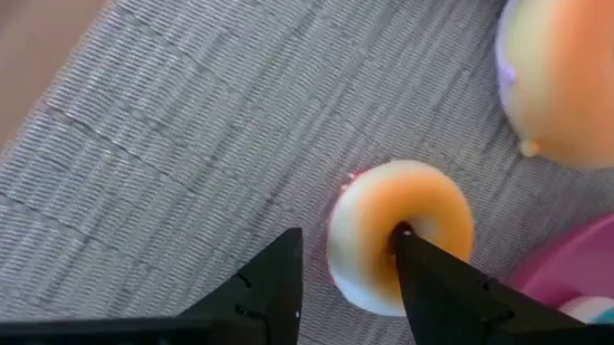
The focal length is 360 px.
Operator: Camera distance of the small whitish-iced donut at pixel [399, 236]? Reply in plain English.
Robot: The small whitish-iced donut at pixel [399, 236] has a depth from the camera of 10 centimeters.
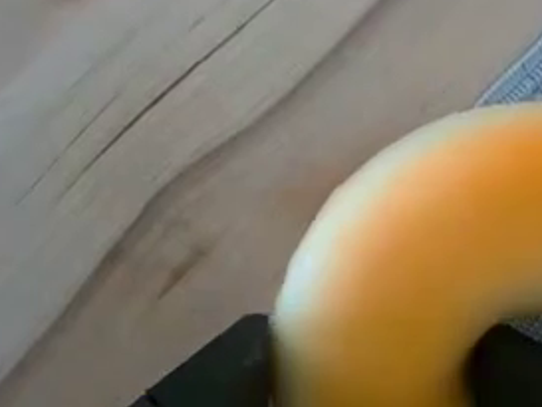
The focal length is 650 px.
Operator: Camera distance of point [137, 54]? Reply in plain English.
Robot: Point [137, 54] has a depth from the camera of 12 centimeters.
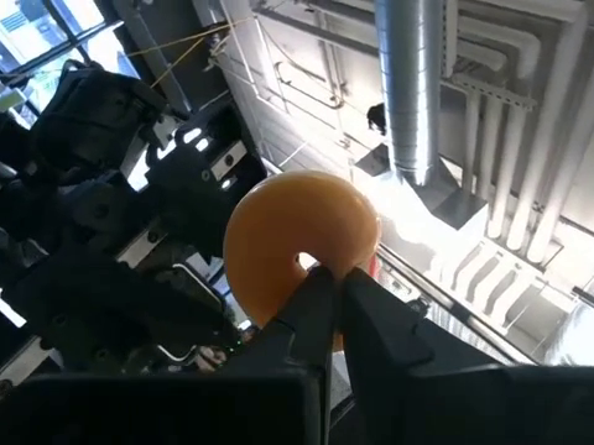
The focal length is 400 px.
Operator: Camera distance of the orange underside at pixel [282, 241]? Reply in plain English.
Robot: The orange underside at pixel [282, 241] has a depth from the camera of 11 centimeters.
